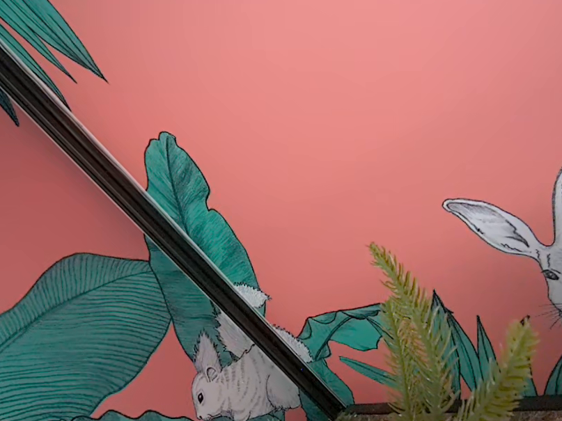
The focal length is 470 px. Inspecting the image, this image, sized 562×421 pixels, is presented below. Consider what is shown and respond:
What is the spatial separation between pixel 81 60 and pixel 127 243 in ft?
0.808

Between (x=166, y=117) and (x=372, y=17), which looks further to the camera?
(x=166, y=117)

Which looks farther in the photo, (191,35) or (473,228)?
(191,35)

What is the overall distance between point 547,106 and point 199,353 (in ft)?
2.000

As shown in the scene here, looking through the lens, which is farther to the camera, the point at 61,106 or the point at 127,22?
the point at 61,106

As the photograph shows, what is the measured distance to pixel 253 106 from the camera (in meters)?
0.571

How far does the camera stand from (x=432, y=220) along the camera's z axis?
20.20 inches

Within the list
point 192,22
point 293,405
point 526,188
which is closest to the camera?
point 526,188

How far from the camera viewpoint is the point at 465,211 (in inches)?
18.99

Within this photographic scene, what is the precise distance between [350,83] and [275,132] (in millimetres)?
121

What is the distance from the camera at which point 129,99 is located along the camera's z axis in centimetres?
68.2

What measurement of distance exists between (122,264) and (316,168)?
0.367 meters

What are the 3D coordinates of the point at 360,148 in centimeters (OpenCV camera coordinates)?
(8.8, -5.9, 51.9)

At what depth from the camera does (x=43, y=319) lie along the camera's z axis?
26.34 inches

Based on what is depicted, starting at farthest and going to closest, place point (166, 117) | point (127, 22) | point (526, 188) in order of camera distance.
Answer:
1. point (166, 117)
2. point (127, 22)
3. point (526, 188)

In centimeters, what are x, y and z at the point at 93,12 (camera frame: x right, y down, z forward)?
(-21.6, -21.0, 62.4)

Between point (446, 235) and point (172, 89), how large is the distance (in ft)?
1.219

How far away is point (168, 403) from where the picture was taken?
0.722 m

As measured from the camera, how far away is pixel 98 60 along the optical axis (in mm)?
670

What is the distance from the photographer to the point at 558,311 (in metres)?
0.477

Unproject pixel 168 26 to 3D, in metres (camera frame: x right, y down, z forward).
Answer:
(-0.119, -0.183, 0.573)

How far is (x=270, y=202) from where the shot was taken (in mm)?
645

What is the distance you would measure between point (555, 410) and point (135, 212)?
2.174ft
